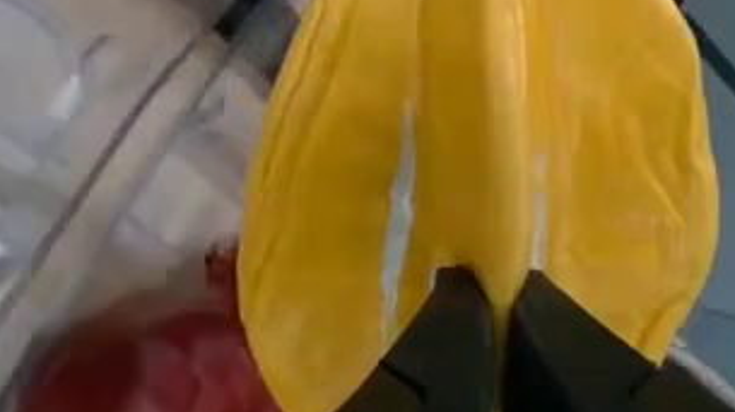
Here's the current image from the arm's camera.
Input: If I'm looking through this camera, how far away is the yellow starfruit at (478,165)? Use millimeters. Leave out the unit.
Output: 104
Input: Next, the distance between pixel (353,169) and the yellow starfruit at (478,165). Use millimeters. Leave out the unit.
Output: 22
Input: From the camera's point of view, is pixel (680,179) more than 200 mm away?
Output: no
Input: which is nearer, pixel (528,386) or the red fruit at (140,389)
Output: pixel (528,386)
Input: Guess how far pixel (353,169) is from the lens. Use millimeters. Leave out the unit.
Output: 118
